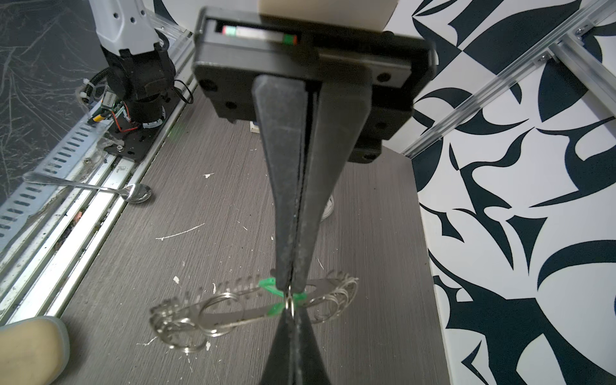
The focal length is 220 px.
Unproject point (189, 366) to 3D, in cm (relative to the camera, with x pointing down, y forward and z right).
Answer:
(23.1, 31.0, -15.0)

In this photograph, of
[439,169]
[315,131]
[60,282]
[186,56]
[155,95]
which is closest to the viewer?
[315,131]

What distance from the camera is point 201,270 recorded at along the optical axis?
0.368m

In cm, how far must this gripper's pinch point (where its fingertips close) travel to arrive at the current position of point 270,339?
32.6

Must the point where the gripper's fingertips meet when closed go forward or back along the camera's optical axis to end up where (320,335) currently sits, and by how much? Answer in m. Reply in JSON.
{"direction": "back", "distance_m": 0.022}

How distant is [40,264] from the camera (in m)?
0.295

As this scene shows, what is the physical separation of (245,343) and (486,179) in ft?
2.178

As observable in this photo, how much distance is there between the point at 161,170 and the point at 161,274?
18.1 cm

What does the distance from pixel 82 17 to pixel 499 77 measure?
1.025 metres

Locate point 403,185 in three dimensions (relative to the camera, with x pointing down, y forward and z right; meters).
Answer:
(-0.028, 0.691, 0.349)

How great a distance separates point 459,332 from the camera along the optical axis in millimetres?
506

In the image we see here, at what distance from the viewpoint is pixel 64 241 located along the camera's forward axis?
0.316 meters

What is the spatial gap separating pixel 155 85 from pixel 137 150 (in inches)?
4.76

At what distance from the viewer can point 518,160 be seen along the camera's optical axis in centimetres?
50.4

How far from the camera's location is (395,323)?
18.51 inches

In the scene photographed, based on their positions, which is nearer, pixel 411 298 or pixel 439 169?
pixel 411 298

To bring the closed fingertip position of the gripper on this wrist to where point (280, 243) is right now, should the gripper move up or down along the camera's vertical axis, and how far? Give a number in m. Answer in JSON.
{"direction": "up", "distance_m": 0.031}

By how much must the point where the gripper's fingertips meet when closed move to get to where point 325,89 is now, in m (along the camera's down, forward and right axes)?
(-0.089, -0.009, 0.013)

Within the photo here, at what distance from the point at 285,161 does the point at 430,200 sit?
2.435 feet

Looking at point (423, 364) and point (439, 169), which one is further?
point (439, 169)

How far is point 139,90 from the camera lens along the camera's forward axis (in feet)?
1.129

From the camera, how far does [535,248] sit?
43.5cm

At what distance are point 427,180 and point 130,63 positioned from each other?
31.67 inches

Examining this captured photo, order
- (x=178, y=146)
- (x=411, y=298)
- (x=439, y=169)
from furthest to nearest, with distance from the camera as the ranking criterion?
(x=439, y=169) > (x=411, y=298) > (x=178, y=146)

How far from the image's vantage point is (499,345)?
17.29 inches

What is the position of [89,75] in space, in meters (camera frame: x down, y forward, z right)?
(-0.225, 0.431, -0.409)
